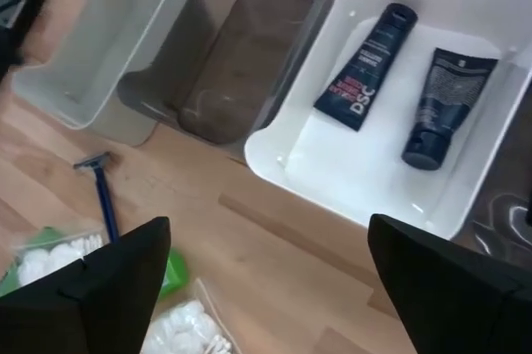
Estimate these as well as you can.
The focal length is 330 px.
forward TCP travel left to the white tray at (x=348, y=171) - 167 mm
